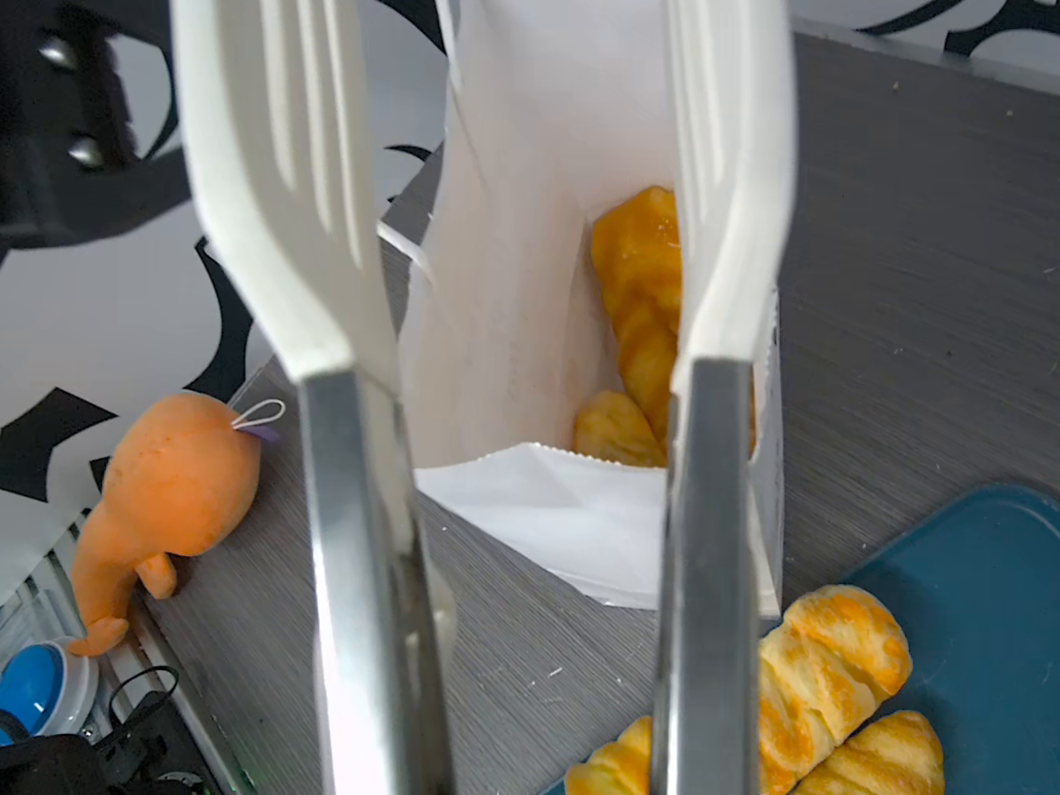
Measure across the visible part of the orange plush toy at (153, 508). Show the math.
Physical span ~ 19.2 cm
Edges: (74, 593), (234, 424)
Span in the image = sqrt((234 - 74)**2 + (593 - 424)**2) = 233 px
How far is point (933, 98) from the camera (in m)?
0.46
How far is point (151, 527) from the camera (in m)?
0.48
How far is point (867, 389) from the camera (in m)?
0.41
